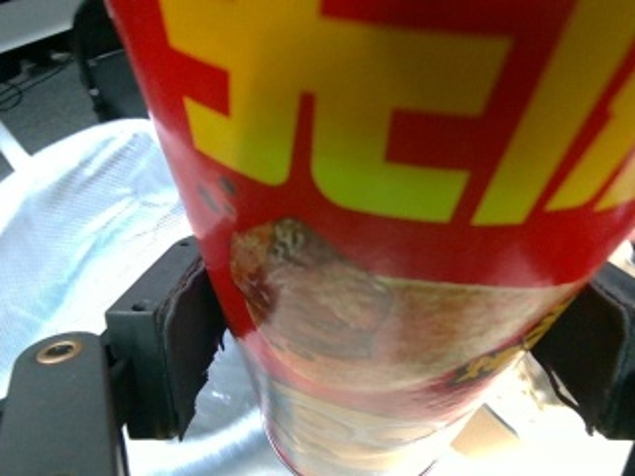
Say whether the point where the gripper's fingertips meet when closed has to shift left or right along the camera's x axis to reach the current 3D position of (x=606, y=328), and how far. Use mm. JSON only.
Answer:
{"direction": "right", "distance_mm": 35}

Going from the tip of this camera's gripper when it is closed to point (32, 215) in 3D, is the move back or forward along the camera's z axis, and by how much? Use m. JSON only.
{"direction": "forward", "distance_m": 0.164}

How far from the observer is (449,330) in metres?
0.054

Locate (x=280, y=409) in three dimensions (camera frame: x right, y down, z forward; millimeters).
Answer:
(-7, 33, 84)

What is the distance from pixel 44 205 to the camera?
28.1cm

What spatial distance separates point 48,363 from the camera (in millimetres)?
64

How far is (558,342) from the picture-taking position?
3.33 inches

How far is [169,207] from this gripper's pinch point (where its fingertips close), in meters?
0.271

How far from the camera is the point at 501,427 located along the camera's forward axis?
1.121 feet

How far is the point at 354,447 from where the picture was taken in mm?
84

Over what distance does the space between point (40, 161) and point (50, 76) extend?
83.37 inches

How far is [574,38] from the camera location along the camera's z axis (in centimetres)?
2.9

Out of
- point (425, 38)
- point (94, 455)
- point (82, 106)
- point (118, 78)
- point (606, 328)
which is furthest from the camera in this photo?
point (82, 106)

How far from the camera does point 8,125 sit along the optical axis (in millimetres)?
1782

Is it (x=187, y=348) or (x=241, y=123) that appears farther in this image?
(x=187, y=348)

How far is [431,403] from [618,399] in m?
0.033

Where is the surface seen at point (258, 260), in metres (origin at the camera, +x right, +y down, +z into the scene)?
(-0.007, 0.003, 0.052)

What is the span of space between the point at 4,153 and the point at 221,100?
2048 millimetres

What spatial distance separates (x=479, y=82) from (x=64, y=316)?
1.160 feet

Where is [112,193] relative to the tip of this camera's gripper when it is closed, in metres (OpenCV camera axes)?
(-0.162, -0.040, 0.204)

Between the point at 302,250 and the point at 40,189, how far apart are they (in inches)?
11.07

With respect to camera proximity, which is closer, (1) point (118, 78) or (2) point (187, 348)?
(2) point (187, 348)

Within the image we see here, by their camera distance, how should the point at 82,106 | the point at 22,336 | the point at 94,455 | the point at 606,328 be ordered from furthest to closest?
the point at 82,106
the point at 22,336
the point at 606,328
the point at 94,455

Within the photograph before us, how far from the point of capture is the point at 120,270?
359mm

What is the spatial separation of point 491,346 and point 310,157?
3.9cm

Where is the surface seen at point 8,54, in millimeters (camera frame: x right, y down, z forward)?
(-1289, -769, 1853)

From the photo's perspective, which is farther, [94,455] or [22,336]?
[22,336]
